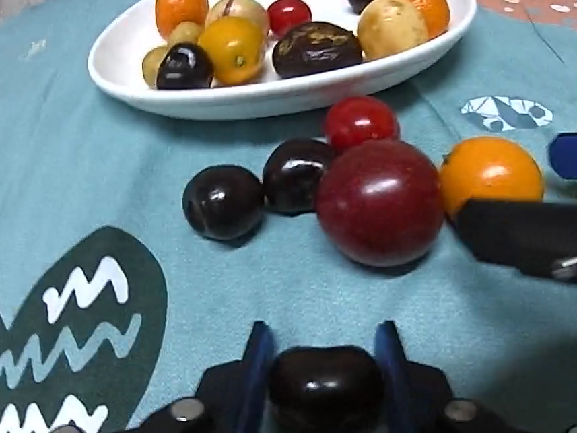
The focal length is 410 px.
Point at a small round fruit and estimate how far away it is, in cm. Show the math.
Position in the image: (361, 121)
Edge pixels: (323, 131), (393, 112)
Apparent size = sqrt((393 - 323)^2 + (131 - 112)^2) = 73 px
Physical size: about 2.9 cm
Distance = focal length * physical size / apparent size = 410 * 2.9 / 73 = 16.3 cm
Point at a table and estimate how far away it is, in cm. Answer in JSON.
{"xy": [53, 177], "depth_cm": 19.1}
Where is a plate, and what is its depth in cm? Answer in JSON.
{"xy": [440, 46], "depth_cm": 17.8}
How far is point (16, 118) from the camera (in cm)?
24.4
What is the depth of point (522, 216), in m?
0.091
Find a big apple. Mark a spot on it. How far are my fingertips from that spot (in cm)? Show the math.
Where the fingertips would meet: pixel (320, 334), depth: about 13.1 cm
Big apple: pixel (380, 202), depth: about 12.2 cm
Forward = object depth - fingertip depth = 12.2 - 13.1 = -0.9 cm
Right of the fingertips: about 1.8 cm
Down from the fingertips: about -4.2 cm
Distance = sqrt(forward^2 + right^2 + down^2) = sqrt((-0.9)^2 + 1.8^2 + (-4.2)^2) = 4.7 cm
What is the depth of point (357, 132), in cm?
15.9
